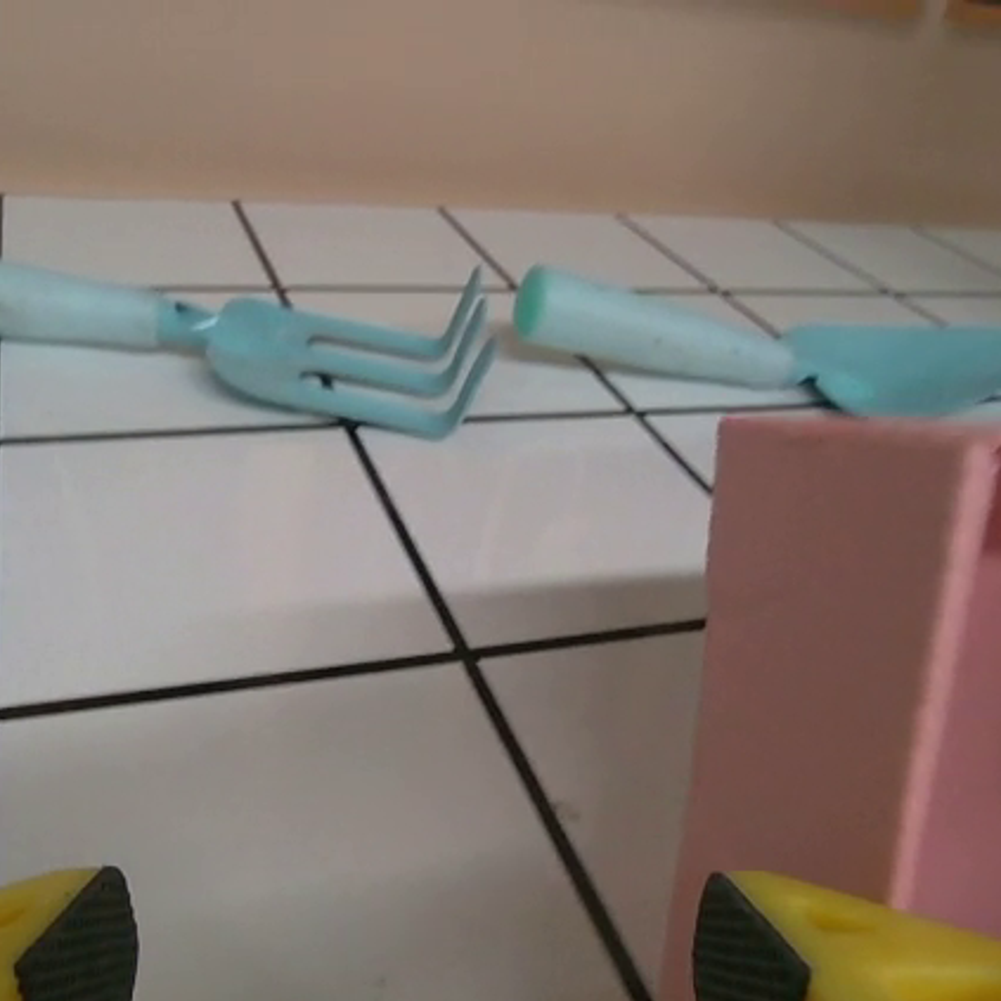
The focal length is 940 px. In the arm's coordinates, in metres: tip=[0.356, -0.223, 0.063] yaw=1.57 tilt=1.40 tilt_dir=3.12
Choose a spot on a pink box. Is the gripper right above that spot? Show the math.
Pink box: pixel (860, 699)
Where the gripper would land: below the picture
Gap right in the picture: about 0.042 m
Gap up in the picture: about 0.014 m
Picture right, in the arm's axes = (cos(yaw), sin(yaw)) = (cos(1.57), sin(1.57)) = (0.001, 1.000)
Picture up, in the arm's axes = (-sin(yaw), cos(yaw)) = (-1.000, 0.001)
Move = gap right * picture right + gap up * picture up = 0.042 * (0.001, 1.000) + 0.014 * (-1.000, 0.001) = (-0.014, 0.042) m
Target = tip + move = (0.356, -0.223) + (-0.014, 0.042) = (0.342, -0.181) m
Distance to move = sqrt((-0.014)^2 + 0.042^2) = 0.044 m
Lined up (within 0.02 m)? 0.044 >= 0.02, so no
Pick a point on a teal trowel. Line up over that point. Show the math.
Teal trowel: pixel (916, 372)
Where the gripper would land: below the picture
Gap right in the picture: about 0.196 m
Gap up in the picture: about 0.269 m
Picture right, in the arm's axes = (cos(yaw), sin(yaw)) = (cos(1.57), sin(1.57)) = (0.001, 1.000)
Picture up, in the arm's axes = (-sin(yaw), cos(yaw)) = (-1.000, 0.001)
Move = gap right * picture right + gap up * picture up = 0.196 * (0.001, 1.000) + 0.269 * (-1.000, 0.001) = (-0.269, 0.196) m
Target = tip + move = (0.356, -0.223) + (-0.269, 0.196) = (0.087, -0.027) m
Distance to move = sqrt((-0.269)^2 + 0.196^2) = 0.333 m
Lined up before the move (within 0.02 m)? 0.333 >= 0.02, so no
